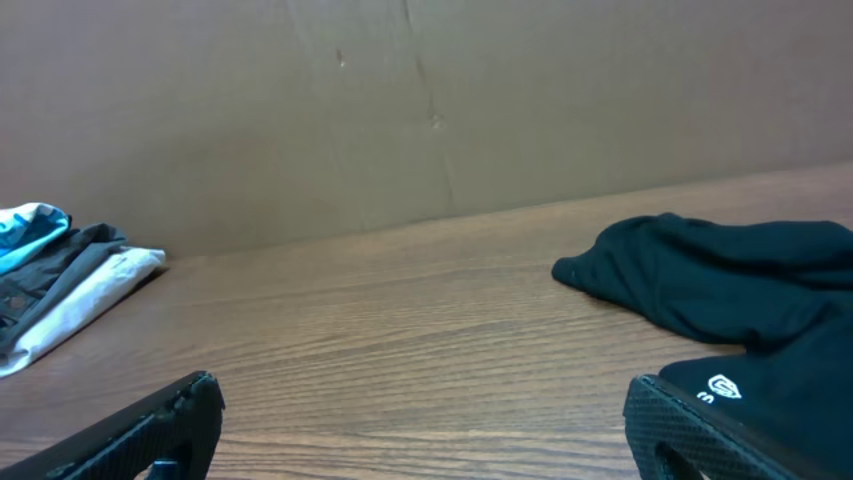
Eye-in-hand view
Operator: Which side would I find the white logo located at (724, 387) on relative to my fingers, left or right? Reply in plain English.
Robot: The side of the gripper that the white logo located at (724, 387) is on is the right.
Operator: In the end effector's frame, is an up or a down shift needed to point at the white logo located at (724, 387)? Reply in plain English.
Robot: In the gripper's own frame, pointing straight at the white logo located at (724, 387) requires the gripper to move down.
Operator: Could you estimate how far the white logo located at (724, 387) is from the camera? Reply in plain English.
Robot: In this image, the depth of the white logo located at (724, 387) is roughly 26.7 centimeters.
